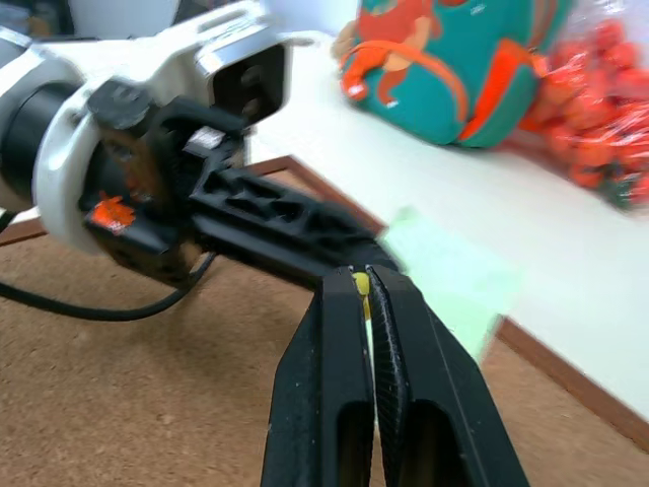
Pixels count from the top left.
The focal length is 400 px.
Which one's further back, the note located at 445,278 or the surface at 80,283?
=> the surface at 80,283
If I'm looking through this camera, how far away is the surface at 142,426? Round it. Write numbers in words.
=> seventeen centimetres
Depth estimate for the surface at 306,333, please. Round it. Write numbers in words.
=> seven centimetres
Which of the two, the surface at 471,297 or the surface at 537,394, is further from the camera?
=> the surface at 537,394
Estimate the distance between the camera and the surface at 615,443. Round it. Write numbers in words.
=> twenty centimetres
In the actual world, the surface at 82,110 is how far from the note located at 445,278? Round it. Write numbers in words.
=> thirteen centimetres
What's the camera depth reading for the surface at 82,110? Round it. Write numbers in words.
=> twelve centimetres
